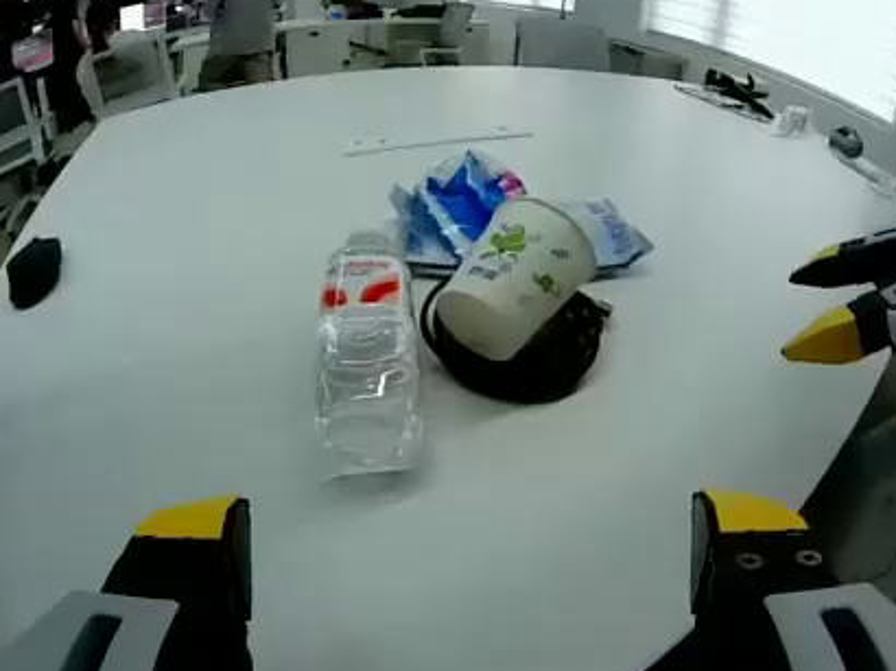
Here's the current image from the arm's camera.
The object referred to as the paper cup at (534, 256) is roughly 3.8 inches long.
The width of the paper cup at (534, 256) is 2.3 inches.
